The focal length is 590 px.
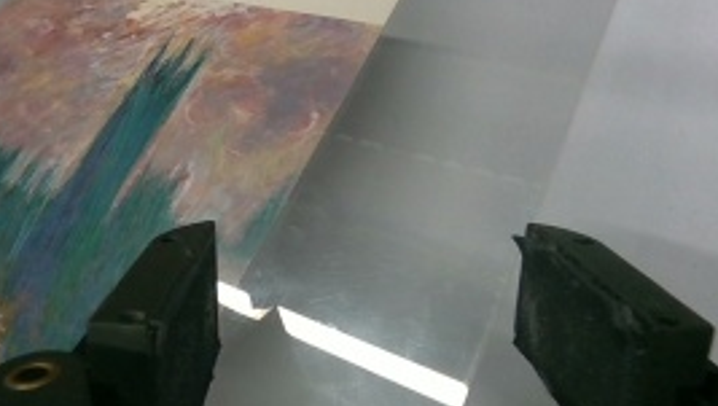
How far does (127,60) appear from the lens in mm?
155

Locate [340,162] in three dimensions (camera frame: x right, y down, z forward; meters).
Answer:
(-0.006, -0.011, 0.166)

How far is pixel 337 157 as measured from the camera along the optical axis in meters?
0.167

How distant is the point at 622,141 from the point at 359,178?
0.066 meters

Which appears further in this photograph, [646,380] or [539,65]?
[539,65]

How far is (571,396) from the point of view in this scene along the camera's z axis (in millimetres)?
84

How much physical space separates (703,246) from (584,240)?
2.23 inches

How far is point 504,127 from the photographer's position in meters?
0.156

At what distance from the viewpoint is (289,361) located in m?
0.148

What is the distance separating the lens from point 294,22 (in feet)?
0.486

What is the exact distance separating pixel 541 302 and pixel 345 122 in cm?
9.4

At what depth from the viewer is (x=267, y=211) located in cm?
10.0

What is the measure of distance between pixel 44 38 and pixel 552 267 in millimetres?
158

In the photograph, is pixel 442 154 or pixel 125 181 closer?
pixel 125 181

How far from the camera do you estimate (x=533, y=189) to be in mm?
148

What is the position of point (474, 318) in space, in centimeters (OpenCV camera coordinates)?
(2.7, 2.8, 14.0)

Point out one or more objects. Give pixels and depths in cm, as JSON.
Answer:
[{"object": "sheet", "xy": [396, 240], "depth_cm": 15.3}]

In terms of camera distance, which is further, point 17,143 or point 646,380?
point 17,143
